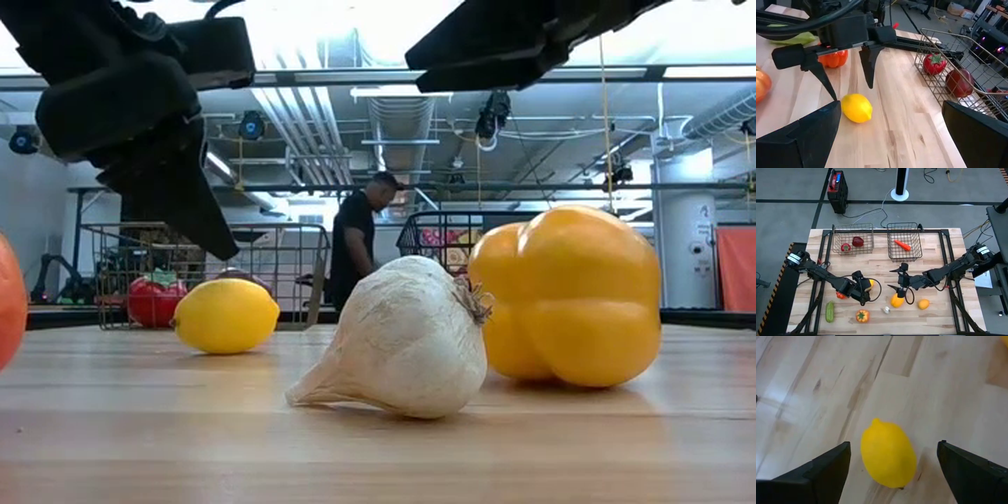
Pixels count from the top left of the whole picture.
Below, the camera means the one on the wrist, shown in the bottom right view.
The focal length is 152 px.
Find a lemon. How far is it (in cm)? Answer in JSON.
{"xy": [888, 458], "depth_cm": 12.9}
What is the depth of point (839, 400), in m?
0.211
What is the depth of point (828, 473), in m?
0.071
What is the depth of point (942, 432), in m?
0.171
